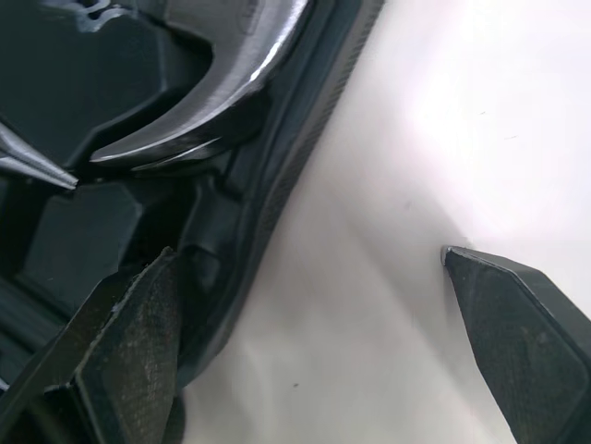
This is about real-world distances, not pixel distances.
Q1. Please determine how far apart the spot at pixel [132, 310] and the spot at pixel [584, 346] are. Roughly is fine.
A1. 0.08 m

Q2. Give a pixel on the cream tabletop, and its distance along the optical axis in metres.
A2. [462, 112], 0.10 m

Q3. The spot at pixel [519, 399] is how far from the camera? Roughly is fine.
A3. 0.07 m

